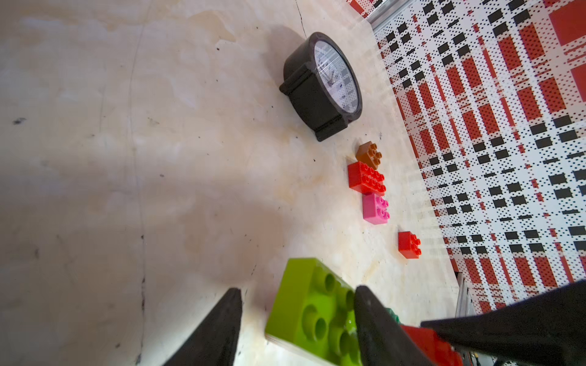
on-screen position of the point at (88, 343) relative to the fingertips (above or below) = Below
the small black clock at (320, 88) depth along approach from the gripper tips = 16.7 centimeters
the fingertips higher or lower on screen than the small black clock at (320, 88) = Lower
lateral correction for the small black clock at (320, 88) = Right: 2.6 centimeters
